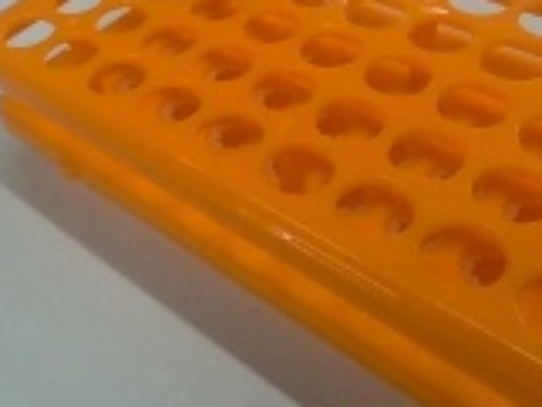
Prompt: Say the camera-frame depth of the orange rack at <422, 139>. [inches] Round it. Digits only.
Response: 7

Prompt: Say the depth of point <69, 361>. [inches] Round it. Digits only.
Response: 8

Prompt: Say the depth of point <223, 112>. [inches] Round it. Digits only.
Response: 8

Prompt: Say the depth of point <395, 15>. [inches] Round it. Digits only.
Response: 9

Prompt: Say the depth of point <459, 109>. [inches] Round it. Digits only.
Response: 8

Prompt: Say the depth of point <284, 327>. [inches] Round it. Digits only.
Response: 8

